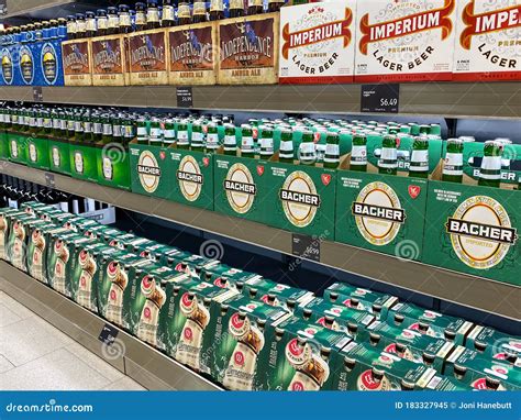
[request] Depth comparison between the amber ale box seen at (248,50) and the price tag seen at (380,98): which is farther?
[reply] The amber ale box
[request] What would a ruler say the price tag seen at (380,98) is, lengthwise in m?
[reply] 0.08m
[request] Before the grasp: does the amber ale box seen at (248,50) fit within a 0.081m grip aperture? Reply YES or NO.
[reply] NO
